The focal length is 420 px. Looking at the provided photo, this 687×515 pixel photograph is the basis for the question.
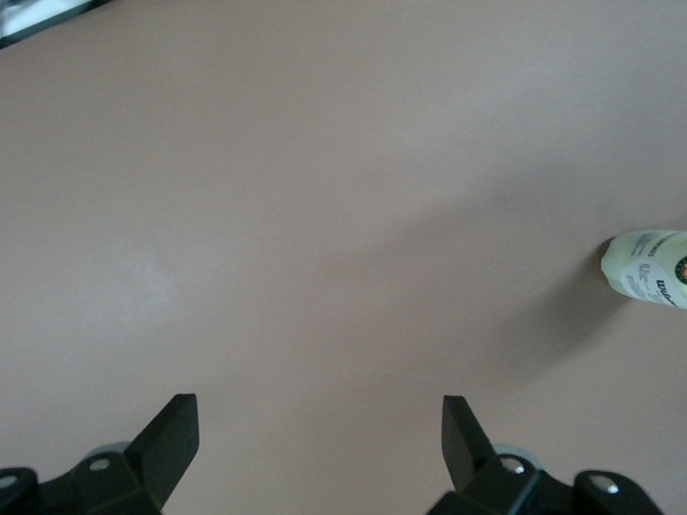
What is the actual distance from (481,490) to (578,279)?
17.33 inches

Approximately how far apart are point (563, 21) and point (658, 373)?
41.4 centimetres

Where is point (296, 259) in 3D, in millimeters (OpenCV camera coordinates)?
(-52, -3, 437)

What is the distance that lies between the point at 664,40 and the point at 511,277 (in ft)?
1.00

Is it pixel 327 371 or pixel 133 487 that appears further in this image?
pixel 327 371

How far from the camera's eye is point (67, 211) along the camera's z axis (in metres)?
0.41

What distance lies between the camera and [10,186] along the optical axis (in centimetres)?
40.7

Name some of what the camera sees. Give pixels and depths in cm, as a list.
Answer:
- can (648, 267): 38.7 cm

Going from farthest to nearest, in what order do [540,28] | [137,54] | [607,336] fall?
[607,336] > [540,28] > [137,54]

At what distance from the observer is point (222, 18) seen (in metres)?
0.41

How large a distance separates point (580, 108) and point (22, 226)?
59.4 cm

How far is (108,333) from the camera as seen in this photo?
42.7cm

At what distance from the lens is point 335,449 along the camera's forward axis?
45.8cm

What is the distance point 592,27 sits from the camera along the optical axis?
444mm

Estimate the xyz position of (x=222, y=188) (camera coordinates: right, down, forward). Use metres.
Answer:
(-0.127, -0.075, 0.424)

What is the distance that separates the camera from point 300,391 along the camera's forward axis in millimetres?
449

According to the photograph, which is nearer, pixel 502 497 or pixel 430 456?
pixel 502 497

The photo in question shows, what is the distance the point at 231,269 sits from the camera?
0.43m
